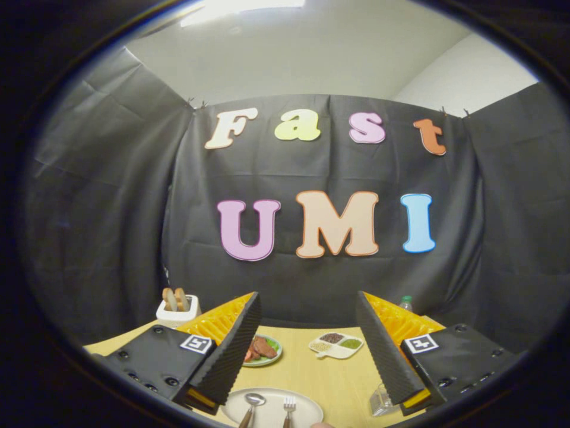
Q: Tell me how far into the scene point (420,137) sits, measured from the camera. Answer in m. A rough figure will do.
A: Close to 0.76 metres.
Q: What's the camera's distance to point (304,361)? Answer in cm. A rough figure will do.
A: Approximately 42 centimetres.
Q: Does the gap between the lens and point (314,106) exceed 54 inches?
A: no
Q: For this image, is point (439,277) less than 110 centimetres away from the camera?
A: yes
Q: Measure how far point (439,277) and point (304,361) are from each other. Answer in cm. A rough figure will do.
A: About 67 centimetres, straight-line.
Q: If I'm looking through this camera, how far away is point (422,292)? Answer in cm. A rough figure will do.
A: Maybe 61 centimetres.
